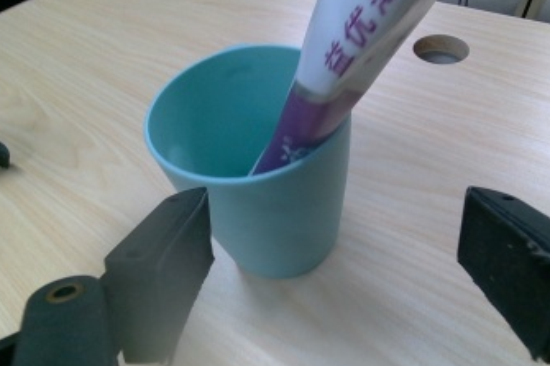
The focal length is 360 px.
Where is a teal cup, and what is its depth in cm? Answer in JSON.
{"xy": [212, 117], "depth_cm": 18.8}
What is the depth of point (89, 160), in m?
0.286
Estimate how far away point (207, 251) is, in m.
0.093
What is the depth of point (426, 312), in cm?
18.7
